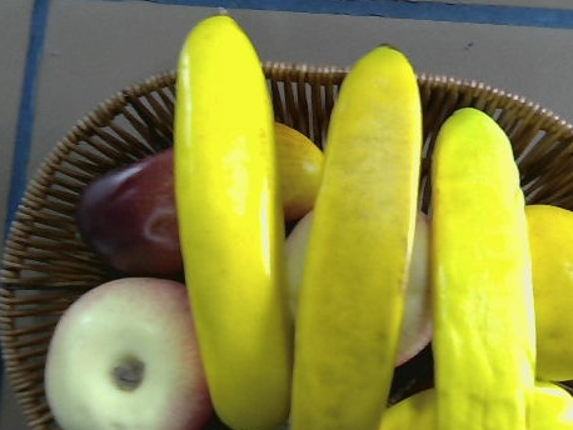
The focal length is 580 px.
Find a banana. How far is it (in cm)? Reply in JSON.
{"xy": [227, 174], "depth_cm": 21.8}
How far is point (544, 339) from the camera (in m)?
0.230
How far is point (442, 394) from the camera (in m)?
0.194
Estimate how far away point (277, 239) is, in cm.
22.2
